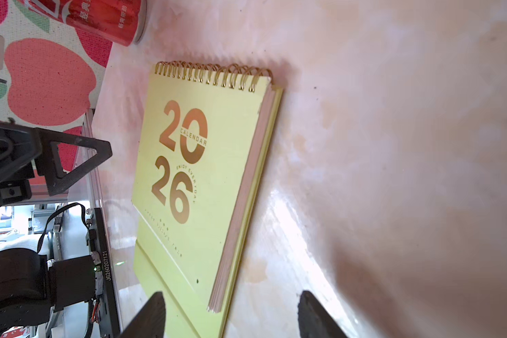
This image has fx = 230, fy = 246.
What forward distance along the tool axis separates the fingertips from the red cola can at x=96, y=4 (m)?
=> About 0.210m along the axis.
In the wrist view, how should the gripper be shifted to sit in line with the red cola can at x=96, y=4 (m)?
=> 0.134m to the left and 0.127m up to line up with the red cola can at x=96, y=4.
